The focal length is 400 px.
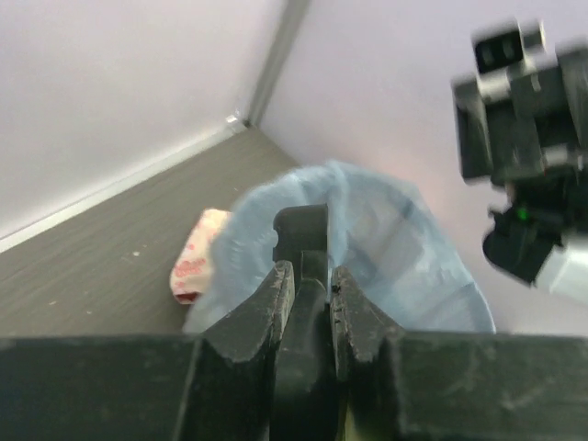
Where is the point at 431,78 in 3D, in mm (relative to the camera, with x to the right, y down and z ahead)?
(228, -234, 642)

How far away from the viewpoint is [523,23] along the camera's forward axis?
533mm

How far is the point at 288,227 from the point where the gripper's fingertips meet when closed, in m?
0.046

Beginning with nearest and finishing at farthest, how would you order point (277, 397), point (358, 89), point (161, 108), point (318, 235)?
point (277, 397) → point (318, 235) → point (161, 108) → point (358, 89)

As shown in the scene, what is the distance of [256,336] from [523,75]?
0.350 meters

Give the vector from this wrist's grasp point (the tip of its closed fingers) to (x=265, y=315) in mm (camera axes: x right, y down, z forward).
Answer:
(-12, 3, -57)

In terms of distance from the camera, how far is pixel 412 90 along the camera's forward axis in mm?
669

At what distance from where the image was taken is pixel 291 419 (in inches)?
2.89

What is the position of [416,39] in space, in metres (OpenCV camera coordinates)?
(0.198, -0.290, 0.625)

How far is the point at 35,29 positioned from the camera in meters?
0.407

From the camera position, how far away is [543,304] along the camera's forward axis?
72.5 cm

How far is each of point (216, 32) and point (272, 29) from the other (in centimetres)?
15.3

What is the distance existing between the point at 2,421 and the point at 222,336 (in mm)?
48

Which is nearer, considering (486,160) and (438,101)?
(486,160)

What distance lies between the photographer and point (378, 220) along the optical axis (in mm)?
439

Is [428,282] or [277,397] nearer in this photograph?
[277,397]

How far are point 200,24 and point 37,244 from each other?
39.2 centimetres

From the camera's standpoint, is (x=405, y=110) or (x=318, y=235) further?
(x=405, y=110)

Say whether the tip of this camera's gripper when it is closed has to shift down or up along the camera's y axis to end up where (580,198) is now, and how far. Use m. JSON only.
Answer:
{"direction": "up", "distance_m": 0.039}

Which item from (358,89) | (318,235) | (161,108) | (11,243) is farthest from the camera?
(358,89)

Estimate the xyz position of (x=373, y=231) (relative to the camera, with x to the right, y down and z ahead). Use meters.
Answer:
(0.090, 0.012, 0.442)

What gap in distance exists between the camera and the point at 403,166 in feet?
2.461

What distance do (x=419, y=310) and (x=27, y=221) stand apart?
552 mm

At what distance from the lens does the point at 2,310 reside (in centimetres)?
51.3

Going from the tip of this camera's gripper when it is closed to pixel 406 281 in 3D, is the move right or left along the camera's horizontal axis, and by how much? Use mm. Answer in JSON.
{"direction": "right", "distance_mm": 113}

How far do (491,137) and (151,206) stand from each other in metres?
0.543

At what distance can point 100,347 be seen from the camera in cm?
3.5
